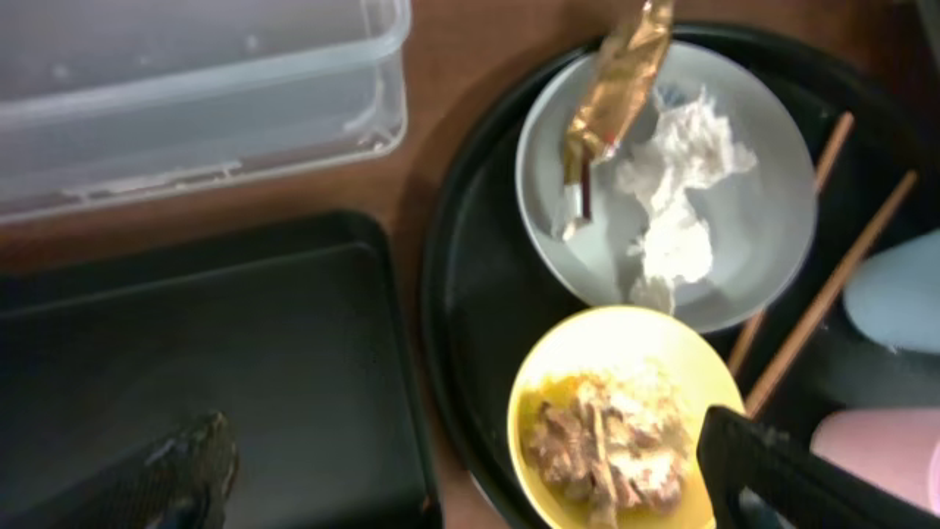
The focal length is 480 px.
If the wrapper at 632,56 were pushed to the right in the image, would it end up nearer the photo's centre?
no
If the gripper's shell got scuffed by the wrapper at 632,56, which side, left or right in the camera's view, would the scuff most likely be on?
right
